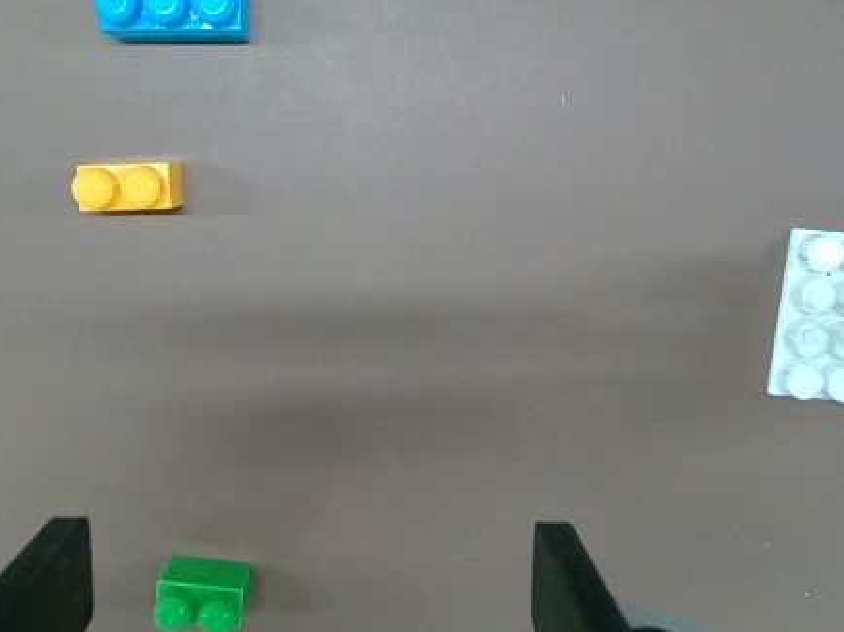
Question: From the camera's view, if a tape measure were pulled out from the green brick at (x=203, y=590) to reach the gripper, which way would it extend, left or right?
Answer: Right.

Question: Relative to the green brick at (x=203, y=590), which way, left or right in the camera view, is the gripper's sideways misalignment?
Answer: Right.

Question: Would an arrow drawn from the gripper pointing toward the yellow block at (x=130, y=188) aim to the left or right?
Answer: Left.

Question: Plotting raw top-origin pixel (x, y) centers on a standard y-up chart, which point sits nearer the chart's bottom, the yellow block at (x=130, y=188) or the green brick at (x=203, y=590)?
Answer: The yellow block.

